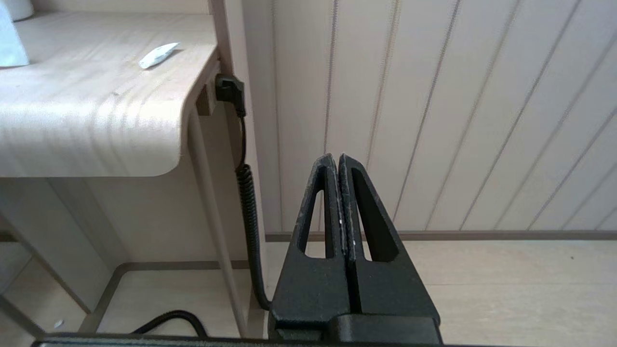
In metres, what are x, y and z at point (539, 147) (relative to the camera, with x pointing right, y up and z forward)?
(0.591, 0.067, 0.778)

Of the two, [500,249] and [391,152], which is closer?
[391,152]

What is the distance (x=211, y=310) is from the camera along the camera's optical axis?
33.69 inches

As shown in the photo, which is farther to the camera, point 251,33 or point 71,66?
point 251,33

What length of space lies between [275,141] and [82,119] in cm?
50.1

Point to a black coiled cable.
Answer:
(248,206)

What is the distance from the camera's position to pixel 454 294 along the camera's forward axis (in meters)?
0.893

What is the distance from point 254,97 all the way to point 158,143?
425 mm

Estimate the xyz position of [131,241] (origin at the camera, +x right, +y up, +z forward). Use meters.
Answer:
(-0.502, -0.192, 0.870)

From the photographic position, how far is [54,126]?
279 millimetres

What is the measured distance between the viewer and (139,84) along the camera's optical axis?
32.3cm

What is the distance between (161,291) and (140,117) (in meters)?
0.779

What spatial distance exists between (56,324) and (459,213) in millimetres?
1184

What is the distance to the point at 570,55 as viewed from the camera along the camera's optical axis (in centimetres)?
62.1

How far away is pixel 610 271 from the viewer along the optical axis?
931mm

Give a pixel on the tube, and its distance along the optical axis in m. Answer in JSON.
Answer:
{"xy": [158, 54], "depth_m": 0.362}

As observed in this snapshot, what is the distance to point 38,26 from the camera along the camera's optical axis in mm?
463

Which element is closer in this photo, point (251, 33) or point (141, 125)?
point (141, 125)

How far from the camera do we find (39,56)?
37.4 cm
